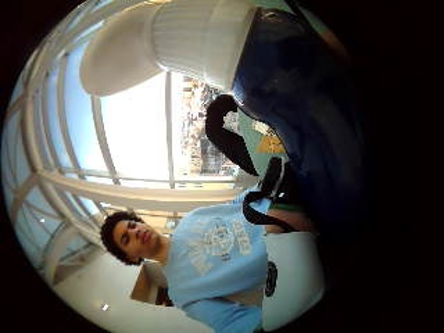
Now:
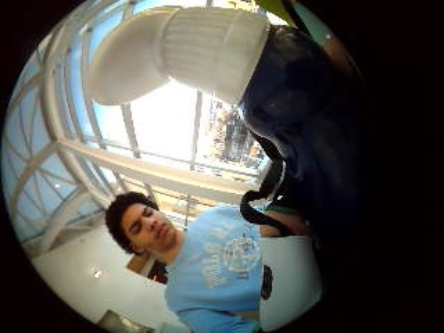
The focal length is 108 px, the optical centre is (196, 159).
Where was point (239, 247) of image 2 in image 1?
[215, 235]
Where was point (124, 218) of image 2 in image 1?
[114, 234]
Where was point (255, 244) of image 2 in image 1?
[228, 230]
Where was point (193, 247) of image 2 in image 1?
[178, 246]
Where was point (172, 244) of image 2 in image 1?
[159, 247]
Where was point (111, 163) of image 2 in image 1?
[92, 191]
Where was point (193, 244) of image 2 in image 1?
[178, 243]
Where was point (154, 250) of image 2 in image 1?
[145, 256]
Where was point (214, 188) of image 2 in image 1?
[195, 200]
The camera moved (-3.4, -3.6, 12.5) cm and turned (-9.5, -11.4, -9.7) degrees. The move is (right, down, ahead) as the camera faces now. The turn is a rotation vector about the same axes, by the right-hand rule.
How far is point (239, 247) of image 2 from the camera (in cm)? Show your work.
In image 1: (215, 235)
Lens distortion: too large to triangulate
Estimated depth ≈ 27.8 cm
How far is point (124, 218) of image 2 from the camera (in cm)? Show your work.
In image 1: (114, 234)
Lens distortion: too large to triangulate
Estimated depth ≈ 35.8 cm
